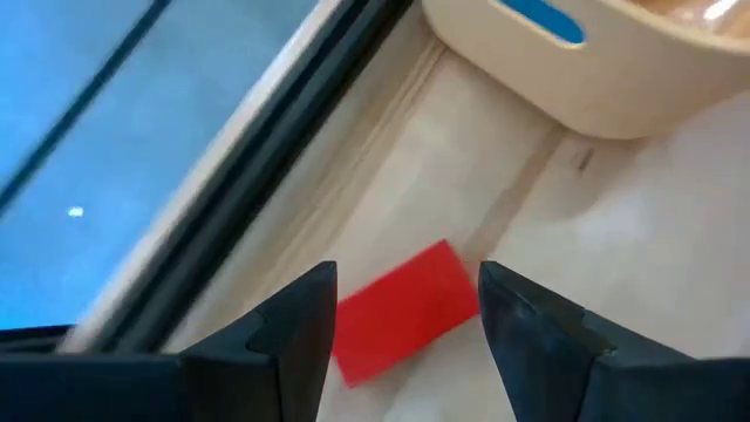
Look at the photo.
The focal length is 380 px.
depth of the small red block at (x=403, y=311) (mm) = 144
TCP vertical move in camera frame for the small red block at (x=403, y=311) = down
